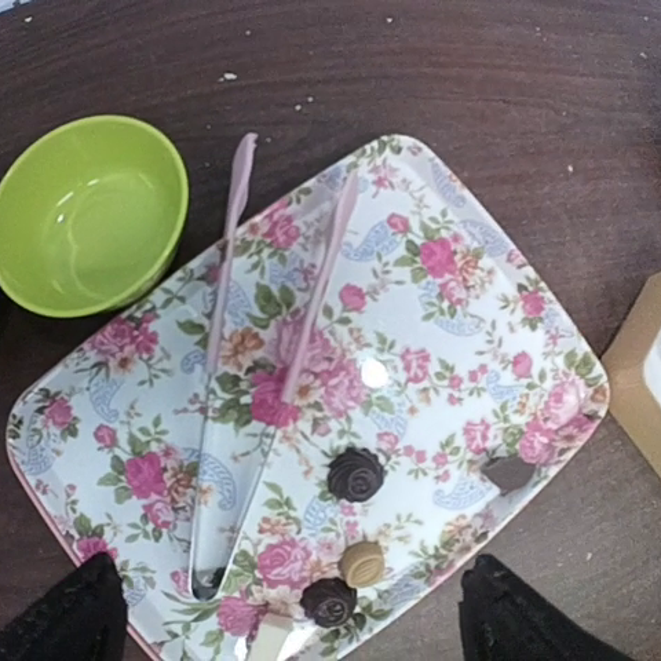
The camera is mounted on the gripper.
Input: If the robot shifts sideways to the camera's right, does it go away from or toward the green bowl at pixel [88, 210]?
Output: away from
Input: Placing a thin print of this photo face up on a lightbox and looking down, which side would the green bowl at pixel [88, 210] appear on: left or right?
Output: left
